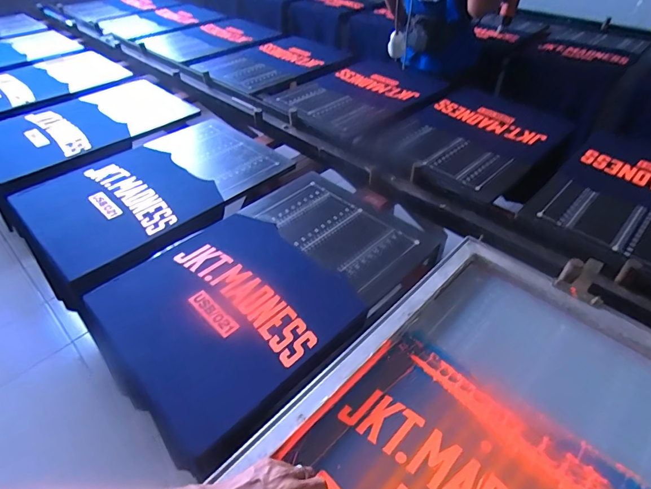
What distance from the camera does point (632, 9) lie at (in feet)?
5.770

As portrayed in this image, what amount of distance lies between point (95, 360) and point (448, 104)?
1655mm

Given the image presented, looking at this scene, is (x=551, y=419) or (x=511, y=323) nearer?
(x=551, y=419)

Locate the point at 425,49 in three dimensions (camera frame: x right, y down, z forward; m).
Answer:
(0.427, -0.832, 1.668)

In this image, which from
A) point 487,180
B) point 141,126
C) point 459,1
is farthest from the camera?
point 459,1

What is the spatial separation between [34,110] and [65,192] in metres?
0.401

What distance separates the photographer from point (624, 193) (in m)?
0.937

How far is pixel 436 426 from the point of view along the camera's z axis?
55.4 cm

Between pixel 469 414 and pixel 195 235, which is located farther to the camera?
pixel 195 235

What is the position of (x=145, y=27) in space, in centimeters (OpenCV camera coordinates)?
(-88.8, -106.9, 193.3)

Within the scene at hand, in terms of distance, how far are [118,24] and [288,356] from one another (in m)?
2.059

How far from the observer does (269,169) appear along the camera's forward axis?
1.021 m

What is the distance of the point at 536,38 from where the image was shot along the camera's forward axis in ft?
5.637

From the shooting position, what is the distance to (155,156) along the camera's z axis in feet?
3.434

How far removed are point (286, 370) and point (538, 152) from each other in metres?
0.917

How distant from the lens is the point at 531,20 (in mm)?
1884

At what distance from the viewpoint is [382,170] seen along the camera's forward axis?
0.995 m

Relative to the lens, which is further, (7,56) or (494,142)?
(7,56)

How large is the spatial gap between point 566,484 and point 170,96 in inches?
57.88

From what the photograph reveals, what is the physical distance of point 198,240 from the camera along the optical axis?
2.693ft

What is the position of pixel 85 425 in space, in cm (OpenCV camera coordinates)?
(-91.9, 69.2, 149.7)

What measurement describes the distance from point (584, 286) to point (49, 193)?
3.838 ft

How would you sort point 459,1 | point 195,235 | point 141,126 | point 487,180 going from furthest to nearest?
1. point 459,1
2. point 141,126
3. point 487,180
4. point 195,235
